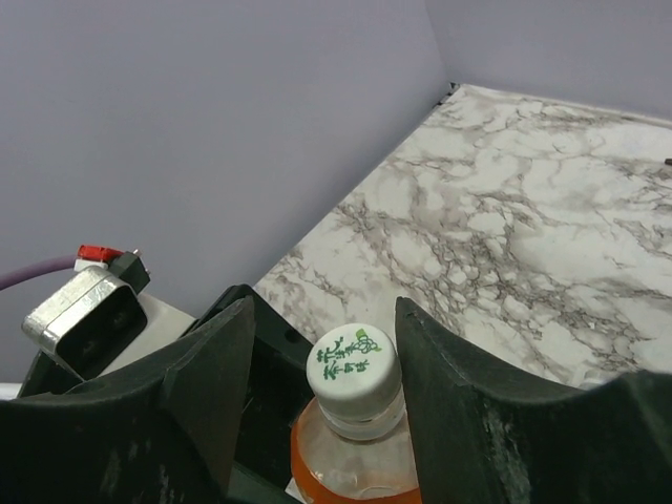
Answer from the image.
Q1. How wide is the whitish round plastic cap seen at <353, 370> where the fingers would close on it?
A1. 1.1 inches

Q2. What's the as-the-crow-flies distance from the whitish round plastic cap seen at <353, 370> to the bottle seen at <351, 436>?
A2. 1.1 inches

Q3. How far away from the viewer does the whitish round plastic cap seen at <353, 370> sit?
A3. 4.9 inches

